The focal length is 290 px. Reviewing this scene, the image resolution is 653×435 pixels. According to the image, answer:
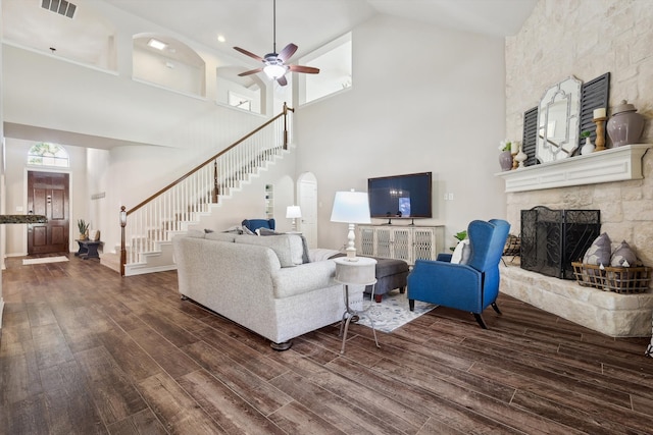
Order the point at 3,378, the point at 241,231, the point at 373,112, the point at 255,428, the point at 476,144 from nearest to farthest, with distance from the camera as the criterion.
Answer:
1. the point at 255,428
2. the point at 3,378
3. the point at 241,231
4. the point at 476,144
5. the point at 373,112

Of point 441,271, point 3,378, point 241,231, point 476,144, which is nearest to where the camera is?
point 3,378

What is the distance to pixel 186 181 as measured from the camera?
6.19 metres

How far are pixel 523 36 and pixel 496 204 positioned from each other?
235cm

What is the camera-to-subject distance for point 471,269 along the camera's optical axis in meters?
2.74

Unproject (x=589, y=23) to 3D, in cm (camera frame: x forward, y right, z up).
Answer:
(312, 281, 207)

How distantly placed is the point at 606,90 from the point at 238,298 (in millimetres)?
4170

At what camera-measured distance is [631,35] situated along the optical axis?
109 inches

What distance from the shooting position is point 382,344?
241 cm

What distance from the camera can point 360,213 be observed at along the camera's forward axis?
7.98 feet

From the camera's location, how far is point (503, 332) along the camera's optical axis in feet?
8.73

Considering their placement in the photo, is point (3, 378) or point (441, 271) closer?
point (3, 378)

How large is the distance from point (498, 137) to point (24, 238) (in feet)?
36.4

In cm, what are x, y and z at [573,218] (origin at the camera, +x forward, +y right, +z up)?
(324, 274, -1)

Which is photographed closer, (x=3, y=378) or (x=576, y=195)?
(x=3, y=378)

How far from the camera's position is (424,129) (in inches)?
215

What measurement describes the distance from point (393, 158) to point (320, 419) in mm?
5150

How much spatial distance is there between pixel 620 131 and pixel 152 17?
7.97 m

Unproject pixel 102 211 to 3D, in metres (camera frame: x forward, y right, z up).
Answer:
(7.16, -5.49, 0.15)

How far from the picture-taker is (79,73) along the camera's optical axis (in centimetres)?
530

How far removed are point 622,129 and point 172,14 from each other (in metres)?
7.57

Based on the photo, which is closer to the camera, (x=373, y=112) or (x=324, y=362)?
(x=324, y=362)

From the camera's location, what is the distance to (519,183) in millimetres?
3947
